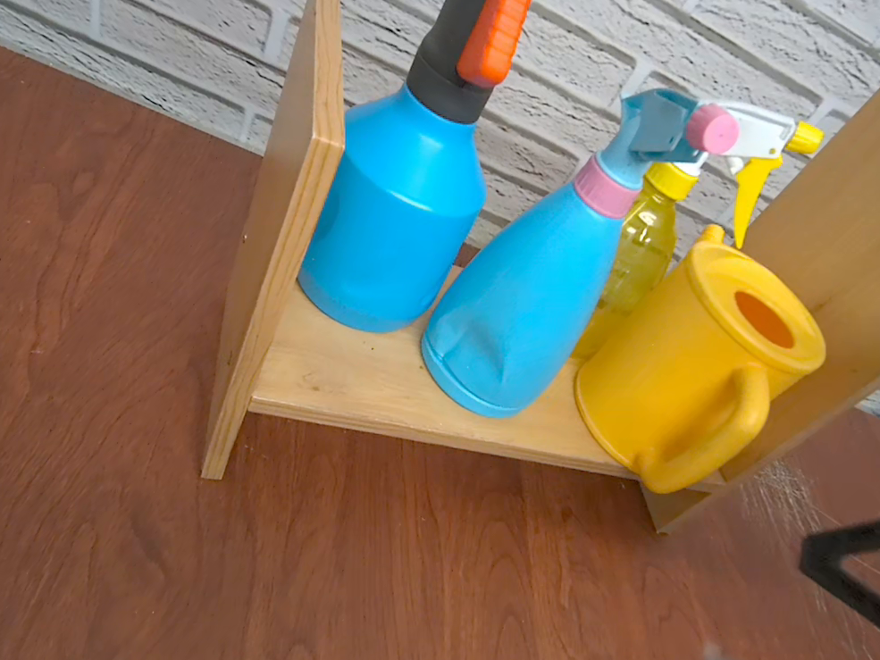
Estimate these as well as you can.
The yellow watering can seen at (679, 386) is roughly 9.4 centimeters across.
Measured from the camera, the yellow bottle seen at (649, 226) is 37.9 centimeters away.
Seen from the camera, the blue pump sprayer seen at (513, 312) lies at a depth of 32.6 centimeters.
